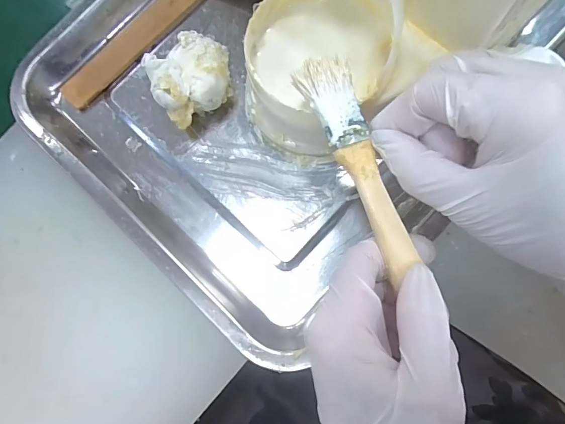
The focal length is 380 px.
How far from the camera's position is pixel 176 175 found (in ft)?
0.876

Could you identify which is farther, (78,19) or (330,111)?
(78,19)

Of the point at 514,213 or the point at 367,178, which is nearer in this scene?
the point at 514,213

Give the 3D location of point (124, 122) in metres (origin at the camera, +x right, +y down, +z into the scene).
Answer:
(-0.114, -0.065, 0.274)

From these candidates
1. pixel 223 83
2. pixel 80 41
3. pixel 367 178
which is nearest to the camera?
pixel 367 178

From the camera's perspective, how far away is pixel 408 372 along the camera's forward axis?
147 millimetres

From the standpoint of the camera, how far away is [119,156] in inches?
10.68

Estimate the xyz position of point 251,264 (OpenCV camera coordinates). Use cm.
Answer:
(-2.1, 3.5, 25.4)

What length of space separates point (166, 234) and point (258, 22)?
14.2cm

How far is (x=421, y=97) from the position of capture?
0.159 m

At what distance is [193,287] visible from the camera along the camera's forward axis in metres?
0.236

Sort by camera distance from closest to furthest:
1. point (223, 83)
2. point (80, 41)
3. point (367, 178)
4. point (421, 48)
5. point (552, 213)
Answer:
point (552, 213)
point (367, 178)
point (421, 48)
point (223, 83)
point (80, 41)

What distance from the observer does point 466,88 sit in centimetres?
14.5

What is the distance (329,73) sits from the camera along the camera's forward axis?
0.192m

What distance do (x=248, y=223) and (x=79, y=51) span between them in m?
0.178

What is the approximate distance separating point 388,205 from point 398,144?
30 millimetres

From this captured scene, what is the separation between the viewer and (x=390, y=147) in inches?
6.88

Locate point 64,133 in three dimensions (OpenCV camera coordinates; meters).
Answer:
(-0.152, -0.055, 0.266)

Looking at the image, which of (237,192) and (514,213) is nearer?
(514,213)

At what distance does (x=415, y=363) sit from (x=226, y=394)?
31.3 cm

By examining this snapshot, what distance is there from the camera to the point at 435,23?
0.207 metres

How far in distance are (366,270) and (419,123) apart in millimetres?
70

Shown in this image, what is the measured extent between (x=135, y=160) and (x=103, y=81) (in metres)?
0.066
